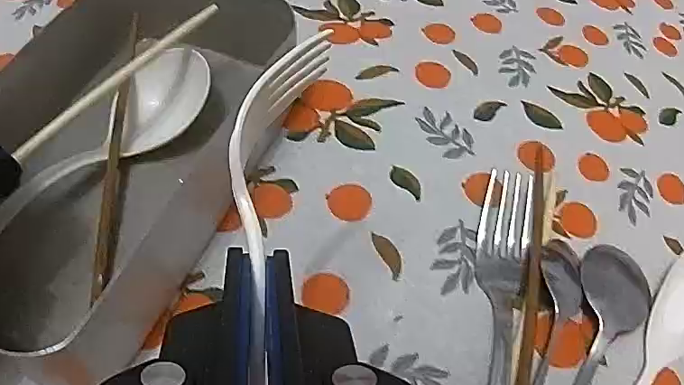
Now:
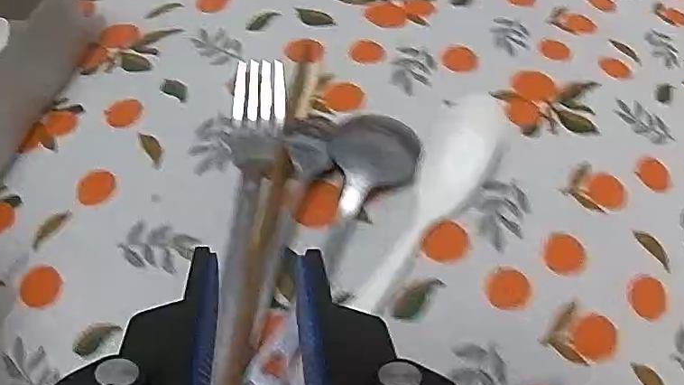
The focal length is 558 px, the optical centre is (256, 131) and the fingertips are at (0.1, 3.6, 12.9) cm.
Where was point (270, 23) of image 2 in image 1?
[498, 114]
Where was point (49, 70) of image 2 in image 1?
[262, 133]
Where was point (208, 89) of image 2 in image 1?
[444, 187]
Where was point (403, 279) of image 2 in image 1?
out of view
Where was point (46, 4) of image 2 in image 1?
[288, 56]
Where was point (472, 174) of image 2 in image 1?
out of view
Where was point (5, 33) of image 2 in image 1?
[203, 72]
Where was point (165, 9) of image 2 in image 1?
[378, 71]
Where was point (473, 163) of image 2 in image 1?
out of view
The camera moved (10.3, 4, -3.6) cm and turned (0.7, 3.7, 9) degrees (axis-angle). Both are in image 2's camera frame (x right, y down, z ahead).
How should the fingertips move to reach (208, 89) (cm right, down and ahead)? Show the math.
Match in image 1: (444, 187)
Lens distortion: small
Without the rotation = (444, 187) rotated by (-0.7, -3.7, -9) degrees = (412, 166)
Shift in x = 412 - 208 = 204 px
Pixels from centre = 412 - 256 = 156 px
Depth = (focal length * move right - pixels from centre * move ahead) / shift = (558 * 10.3 - 156 * (-3.6)) / 204 = (5747.4 - (-561.6)) / 204 = 6309 / 204 = 30.9 cm
Right of the camera = (x - centre x) * depth / focal length = (208 - 256) * 30.9 / 558 = -2.7 cm
Down from the camera = (y - centre y) * depth / focal length = (89 - 131) * 30.9 / 558 = -2.3 cm
From the fingertips = (right, down, depth) - fingertips = (-2.7, -2.3, 30.9) - (0.1, 3.6, 12.9) = (-2.8, -5.9, 18.0) cm
Between the fingers? no
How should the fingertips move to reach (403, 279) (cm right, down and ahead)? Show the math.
Match in image 1: out of view, so can't triangulate
Depth: about 21.5 cm
Right of the camera: about 6.0 cm
Down from the camera: about 6.0 cm
From the fingertips = (right, down, depth) - fingertips = (6.0, 6.0, 21.5) - (0.1, 3.6, 12.9) = (5.9, 2.4, 8.6) cm
Between the fingers? no
